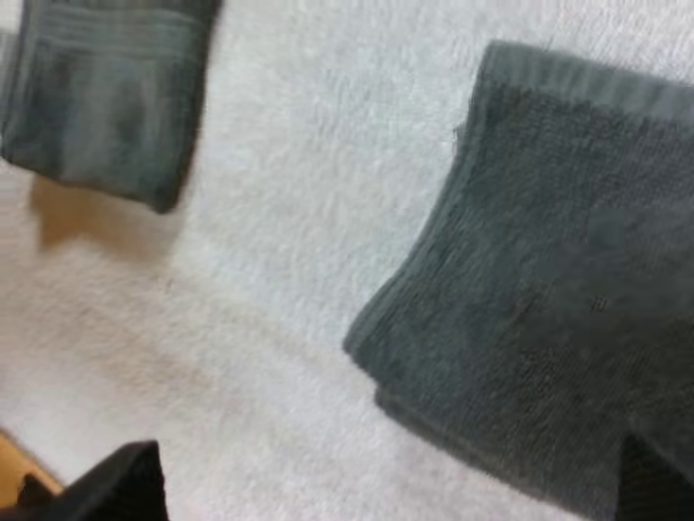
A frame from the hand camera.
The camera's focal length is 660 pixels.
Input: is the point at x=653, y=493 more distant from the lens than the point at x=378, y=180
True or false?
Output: False
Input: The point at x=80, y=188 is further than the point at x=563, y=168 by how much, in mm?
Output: 196 millimetres
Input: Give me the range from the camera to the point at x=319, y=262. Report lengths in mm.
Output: 334 millimetres
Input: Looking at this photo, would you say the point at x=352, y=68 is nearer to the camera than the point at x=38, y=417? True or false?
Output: True
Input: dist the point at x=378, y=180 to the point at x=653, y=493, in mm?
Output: 229 millimetres
